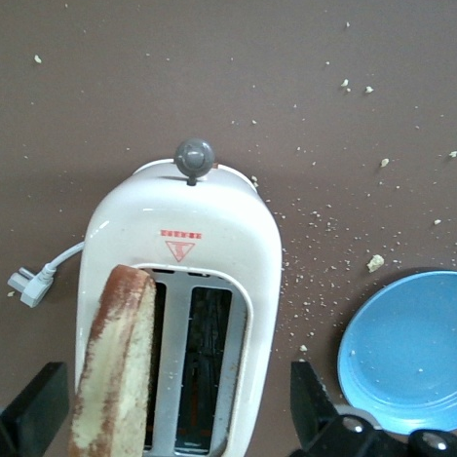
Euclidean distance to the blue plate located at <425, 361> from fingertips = 373 mm
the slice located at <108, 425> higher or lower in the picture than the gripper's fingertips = lower
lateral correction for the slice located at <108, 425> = left
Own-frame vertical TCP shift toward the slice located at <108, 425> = down
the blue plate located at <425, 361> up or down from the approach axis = down
